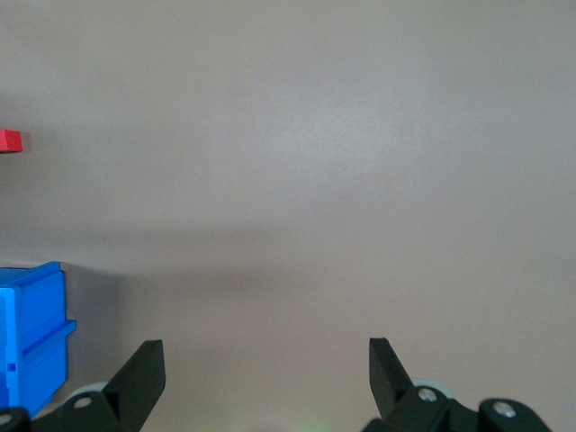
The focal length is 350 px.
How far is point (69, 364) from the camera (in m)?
0.687
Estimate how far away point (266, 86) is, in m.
0.620
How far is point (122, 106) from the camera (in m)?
0.624
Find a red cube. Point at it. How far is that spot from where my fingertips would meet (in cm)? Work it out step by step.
Where the fingertips would meet: at (267, 344), depth ≈ 16.4 cm
Red cube: at (10, 140), depth ≈ 60.8 cm
Ahead = object depth − fingertip depth = 60.8 − 16.4 = 44.4 cm
Right of the fingertips ≈ -48.3 cm
Down from the fingertips ≈ -19.5 cm
Total distance = √(ahead² + right² + down²) = √(44.4² + (-48.3)² + (-19.5)²) = 68.4 cm
